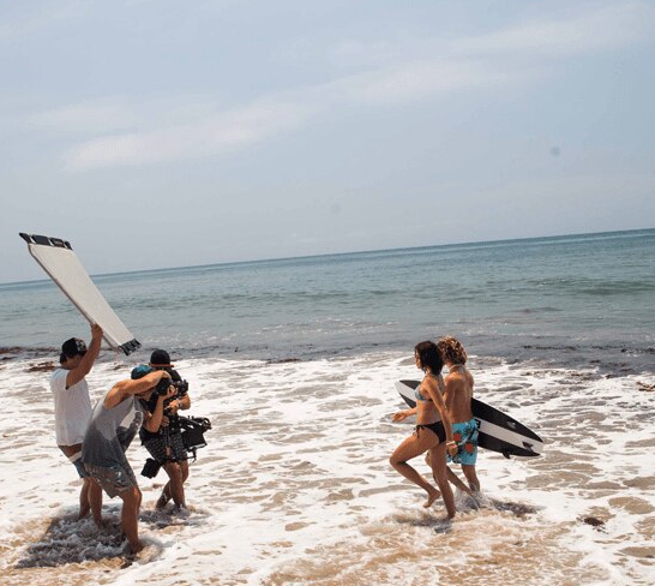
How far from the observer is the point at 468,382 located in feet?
21.6

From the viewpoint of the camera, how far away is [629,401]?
10.6 meters

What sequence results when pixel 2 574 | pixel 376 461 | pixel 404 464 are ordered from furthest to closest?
pixel 376 461 → pixel 404 464 → pixel 2 574

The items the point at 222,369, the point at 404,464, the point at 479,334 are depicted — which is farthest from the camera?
the point at 479,334

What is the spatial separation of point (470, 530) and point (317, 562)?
1472 mm

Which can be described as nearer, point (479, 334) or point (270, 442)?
point (270, 442)

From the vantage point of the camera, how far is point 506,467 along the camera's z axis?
7858 millimetres

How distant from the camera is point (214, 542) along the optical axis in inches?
229

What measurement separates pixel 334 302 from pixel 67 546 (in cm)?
2871

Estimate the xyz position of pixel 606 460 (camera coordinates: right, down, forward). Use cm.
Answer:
(322, 196, 790)

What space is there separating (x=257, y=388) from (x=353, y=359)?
3.51m

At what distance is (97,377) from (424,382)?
477 inches

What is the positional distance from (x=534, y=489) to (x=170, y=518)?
12.3 feet

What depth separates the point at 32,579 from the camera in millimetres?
5099

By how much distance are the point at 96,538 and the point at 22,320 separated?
35.9 metres

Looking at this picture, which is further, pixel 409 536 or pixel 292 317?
pixel 292 317

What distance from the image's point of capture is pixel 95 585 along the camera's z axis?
498 centimetres

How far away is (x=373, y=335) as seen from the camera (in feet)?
67.2

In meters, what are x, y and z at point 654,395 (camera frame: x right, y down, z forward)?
(5.17, 1.65, 10.90)

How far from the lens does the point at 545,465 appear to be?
7845mm

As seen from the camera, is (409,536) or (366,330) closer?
(409,536)

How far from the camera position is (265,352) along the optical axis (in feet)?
61.3

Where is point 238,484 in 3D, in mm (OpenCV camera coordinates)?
(-1032, 2208, 7487)
